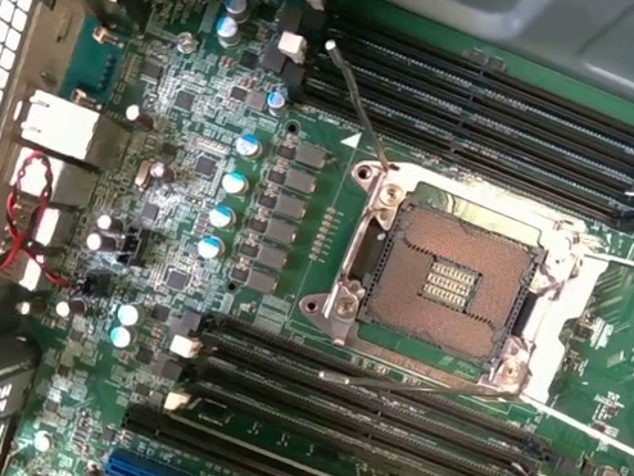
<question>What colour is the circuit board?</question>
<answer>Green</answer>
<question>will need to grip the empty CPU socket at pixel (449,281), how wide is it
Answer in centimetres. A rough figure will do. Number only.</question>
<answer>6</answer>
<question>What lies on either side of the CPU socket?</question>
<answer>Rows of long, dark memory slots lie on either side of the CPU socket.</answer>
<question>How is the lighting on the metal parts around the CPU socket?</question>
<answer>The light is bright and leaves strong glare on parts of the metal frame.</answer>
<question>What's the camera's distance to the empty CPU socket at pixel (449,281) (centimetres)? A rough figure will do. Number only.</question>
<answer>20</answer>
